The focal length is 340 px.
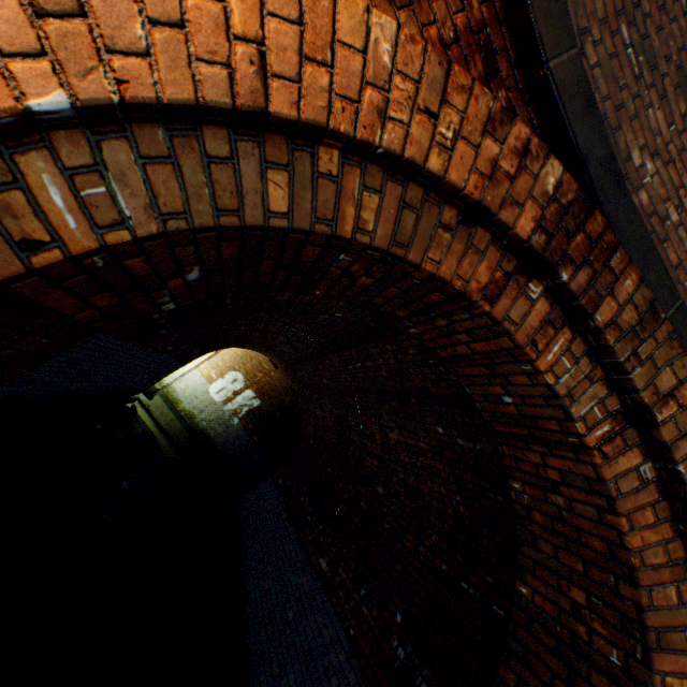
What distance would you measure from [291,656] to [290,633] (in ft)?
1.18

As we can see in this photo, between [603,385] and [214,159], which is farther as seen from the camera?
[603,385]

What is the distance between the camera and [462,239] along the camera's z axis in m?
1.51

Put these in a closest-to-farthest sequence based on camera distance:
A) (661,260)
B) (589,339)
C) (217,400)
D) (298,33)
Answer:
(298,33), (589,339), (661,260), (217,400)

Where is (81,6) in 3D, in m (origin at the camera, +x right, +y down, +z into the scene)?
(-0.61, -0.78, 0.79)

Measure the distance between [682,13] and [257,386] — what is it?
1514 cm

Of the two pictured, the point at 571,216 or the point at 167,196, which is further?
the point at 571,216

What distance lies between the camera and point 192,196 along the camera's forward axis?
1.07 metres

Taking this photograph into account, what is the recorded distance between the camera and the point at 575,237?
1.58m

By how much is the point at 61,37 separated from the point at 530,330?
6.21ft

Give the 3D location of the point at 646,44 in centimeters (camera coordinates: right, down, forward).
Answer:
(178, -176, 202)

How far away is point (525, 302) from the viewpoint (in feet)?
5.41

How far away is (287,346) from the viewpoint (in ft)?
28.9

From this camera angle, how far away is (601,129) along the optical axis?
5.57 feet

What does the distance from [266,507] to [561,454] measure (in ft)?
29.3

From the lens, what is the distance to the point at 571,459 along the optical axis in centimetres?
186

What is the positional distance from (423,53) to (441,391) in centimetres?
313

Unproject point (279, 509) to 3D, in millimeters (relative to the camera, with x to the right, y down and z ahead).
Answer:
(-1601, 4157, 8609)

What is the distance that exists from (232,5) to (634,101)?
2.30m

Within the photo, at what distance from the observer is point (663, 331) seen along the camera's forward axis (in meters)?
1.74

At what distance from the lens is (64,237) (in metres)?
0.95

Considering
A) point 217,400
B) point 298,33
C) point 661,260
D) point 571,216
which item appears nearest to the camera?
point 298,33
